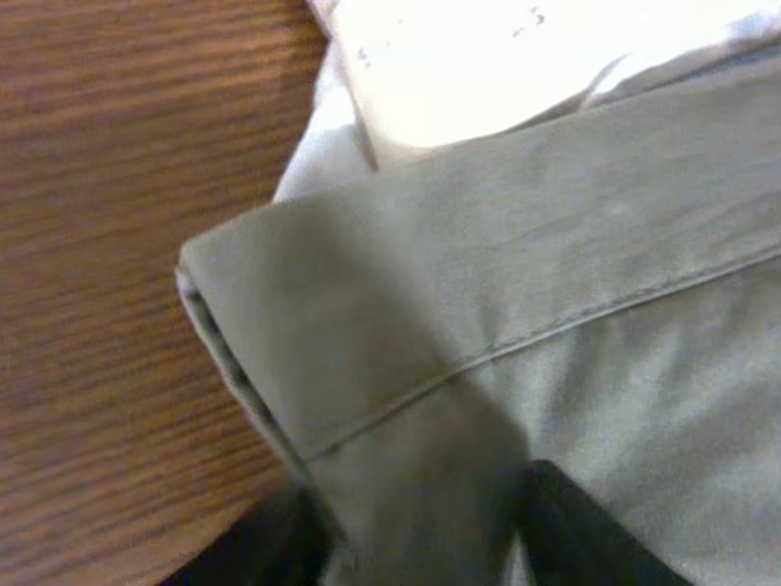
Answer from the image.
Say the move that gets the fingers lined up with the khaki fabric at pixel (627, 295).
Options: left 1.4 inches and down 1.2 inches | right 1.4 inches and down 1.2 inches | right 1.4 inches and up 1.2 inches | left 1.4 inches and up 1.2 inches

right 1.4 inches and up 1.2 inches

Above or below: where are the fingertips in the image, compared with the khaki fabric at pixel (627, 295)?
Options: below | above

below

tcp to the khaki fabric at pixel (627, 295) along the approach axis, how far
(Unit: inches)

0.6 inches

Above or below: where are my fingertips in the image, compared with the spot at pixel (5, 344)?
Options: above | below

below

